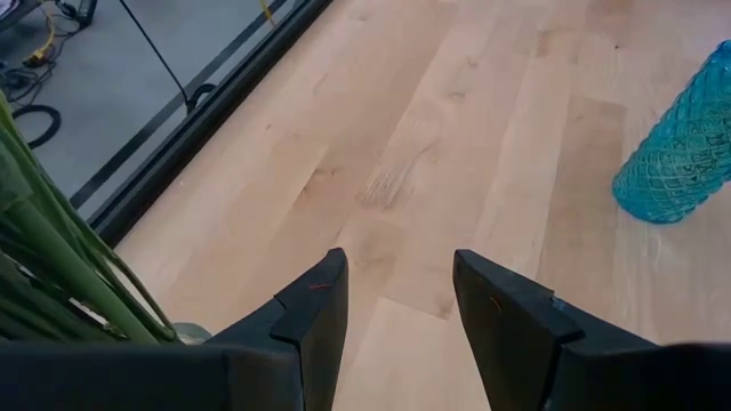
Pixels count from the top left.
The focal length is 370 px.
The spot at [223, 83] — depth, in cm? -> 36.9 cm
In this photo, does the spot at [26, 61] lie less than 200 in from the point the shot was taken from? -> yes
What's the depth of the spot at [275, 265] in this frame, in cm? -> 27.2 cm
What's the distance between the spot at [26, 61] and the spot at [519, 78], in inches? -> 110.1 in
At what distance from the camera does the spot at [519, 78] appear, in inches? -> 14.6 in
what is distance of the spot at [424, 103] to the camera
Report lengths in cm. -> 35.9 cm
